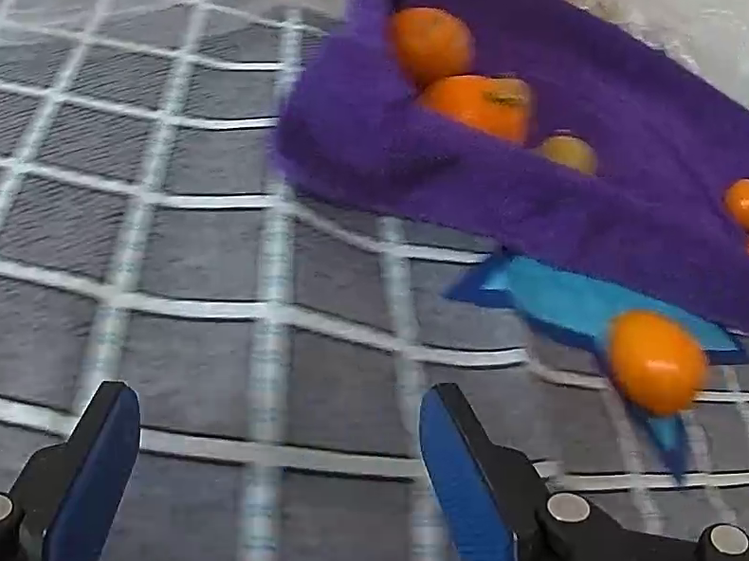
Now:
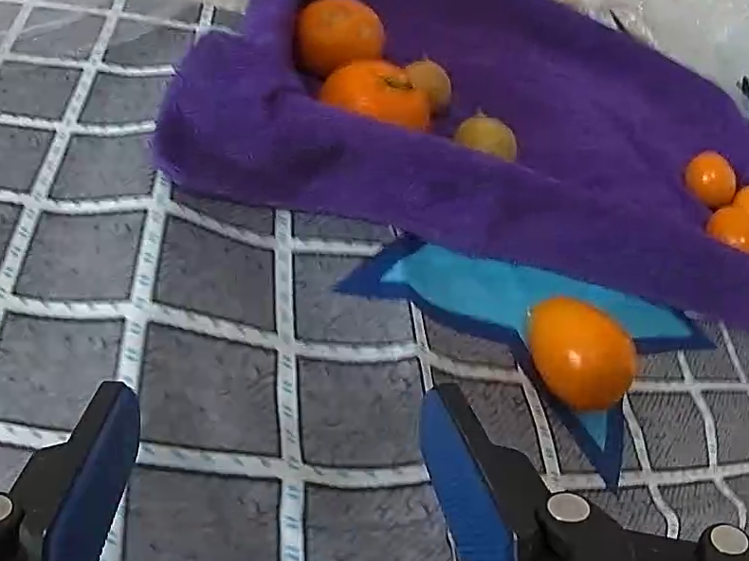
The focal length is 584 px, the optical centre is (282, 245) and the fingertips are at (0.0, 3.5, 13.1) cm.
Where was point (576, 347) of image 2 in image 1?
[654, 357]
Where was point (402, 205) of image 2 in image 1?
[498, 218]
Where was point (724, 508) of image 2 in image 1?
out of view
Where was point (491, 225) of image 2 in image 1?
[582, 239]
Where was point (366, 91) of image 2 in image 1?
[472, 103]
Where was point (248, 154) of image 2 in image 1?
[365, 159]
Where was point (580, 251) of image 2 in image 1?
[644, 267]
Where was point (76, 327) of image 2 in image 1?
[205, 327]
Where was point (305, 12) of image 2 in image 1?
[399, 20]
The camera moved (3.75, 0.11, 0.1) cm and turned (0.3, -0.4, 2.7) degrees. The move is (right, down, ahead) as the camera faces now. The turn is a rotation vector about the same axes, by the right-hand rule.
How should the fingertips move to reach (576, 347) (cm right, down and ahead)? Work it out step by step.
Same point in image 1: (654, 357)
Lens distortion: too large to triangulate
Depth by eye ≈ 16.2 cm
Right of the camera ≈ 9.1 cm
Down from the camera ≈ 3.1 cm
Offset = (right, down, depth) - fingertips = (9.1, 3.1, 16.2) - (0.0, 3.5, 13.1) = (9.1, -0.4, 3.1) cm
If I closed now, would that point be between the fingertips? no
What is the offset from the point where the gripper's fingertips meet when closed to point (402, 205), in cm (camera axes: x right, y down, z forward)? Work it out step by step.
Same point in image 1: (498, 218)
Lens distortion: too large to triangulate
Depth by eye ≈ 19.4 cm
Right of the camera = (x - centre x) × depth / focal length = (402 - 282) × 19.4 / 584 = 4.0 cm
Down from the camera = (y - centre y) × depth / focal length = (205 - 245) × 19.4 / 584 = -1.3 cm
Offset = (right, down, depth) - fingertips = (4.0, -1.3, 19.4) - (0.0, 3.5, 13.1) = (4.0, -4.8, 6.3) cm
If I closed now, would that point be between the fingertips? no
